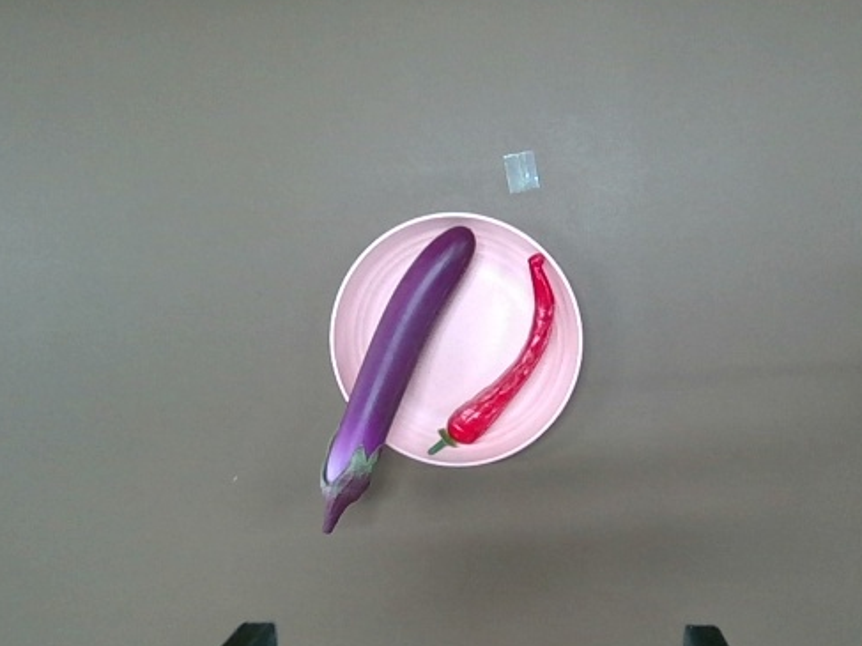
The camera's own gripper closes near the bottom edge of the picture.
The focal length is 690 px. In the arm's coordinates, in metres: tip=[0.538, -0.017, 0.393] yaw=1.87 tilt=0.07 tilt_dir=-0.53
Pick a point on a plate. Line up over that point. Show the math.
Plate: at (468, 349)
Where the gripper would land: (538, 394)
Offset right in the image ≈ -0.057 m
Offset up in the image ≈ 0.035 m
Image right, in the arm's axes = (cos(yaw), sin(yaw)) = (cos(1.87), sin(1.87)) = (-0.295, 0.956)
Image up, in the arm's axes = (-sin(yaw), cos(yaw)) = (-0.956, -0.295)
Move = offset right × image right + offset up × image up = -0.057 × (-0.295, 0.956) + 0.035 × (-0.956, -0.295) = (-0.017, -0.065) m
New position = tip + move = (0.538, -0.017) + (-0.017, -0.065) = (0.521, -0.082) m
Distance to move = √((-0.017)² + (-0.065)²) = 0.067 m
Already lined up (within 0.02 m)? 0.067 ≥ 0.02, so no
